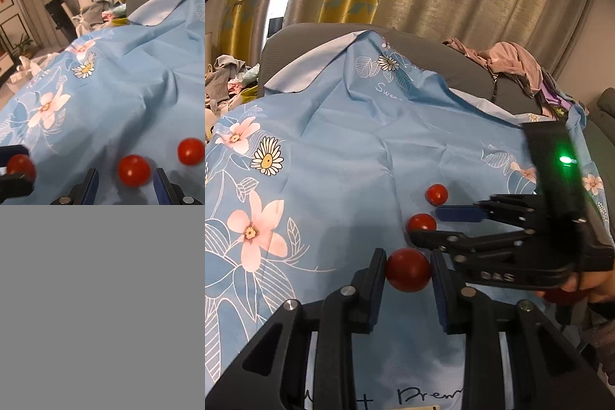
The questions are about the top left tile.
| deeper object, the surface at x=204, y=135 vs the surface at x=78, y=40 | the surface at x=78, y=40 |
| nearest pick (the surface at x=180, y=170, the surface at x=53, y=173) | the surface at x=180, y=170 |
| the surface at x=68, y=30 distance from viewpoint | 1163 millimeters |
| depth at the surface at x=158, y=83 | 173 millimeters |
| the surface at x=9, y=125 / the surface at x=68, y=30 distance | 1131 millimeters |
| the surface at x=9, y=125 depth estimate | 256 millimeters |
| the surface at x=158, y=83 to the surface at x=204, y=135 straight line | 84 millimeters |
